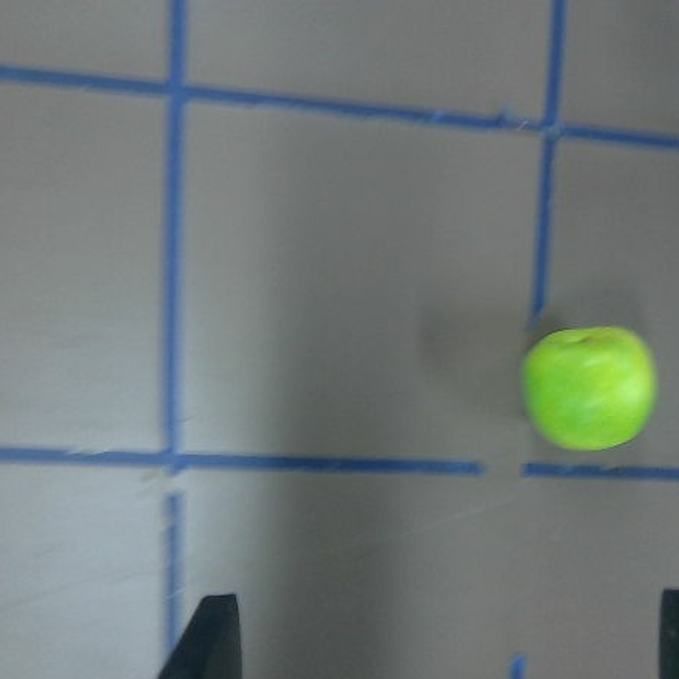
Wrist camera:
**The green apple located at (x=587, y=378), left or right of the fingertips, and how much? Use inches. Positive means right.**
+4.0

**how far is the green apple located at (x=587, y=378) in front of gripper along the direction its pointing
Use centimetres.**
25.5

